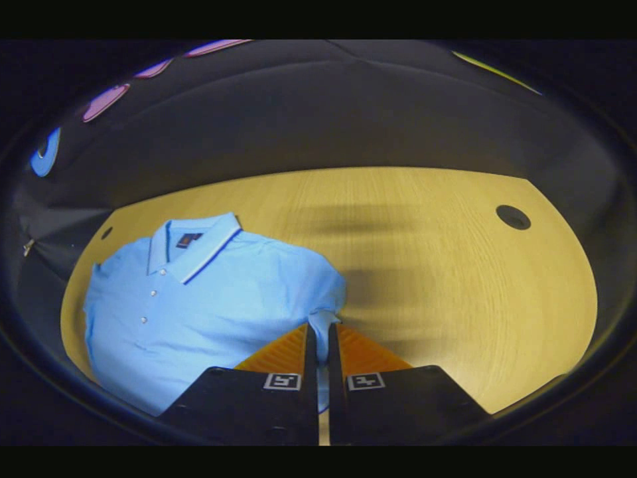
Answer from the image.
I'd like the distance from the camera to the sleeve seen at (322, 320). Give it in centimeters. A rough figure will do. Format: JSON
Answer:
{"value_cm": 15}
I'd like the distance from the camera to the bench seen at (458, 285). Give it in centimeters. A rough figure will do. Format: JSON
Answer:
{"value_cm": 18}
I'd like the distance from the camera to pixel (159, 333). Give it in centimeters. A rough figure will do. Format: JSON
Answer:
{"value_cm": 18}
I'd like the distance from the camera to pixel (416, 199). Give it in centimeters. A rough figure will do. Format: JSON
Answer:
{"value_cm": 27}
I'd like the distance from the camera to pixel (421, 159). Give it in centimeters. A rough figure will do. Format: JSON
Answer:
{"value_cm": 31}
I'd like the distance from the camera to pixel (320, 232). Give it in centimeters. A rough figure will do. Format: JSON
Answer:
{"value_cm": 25}
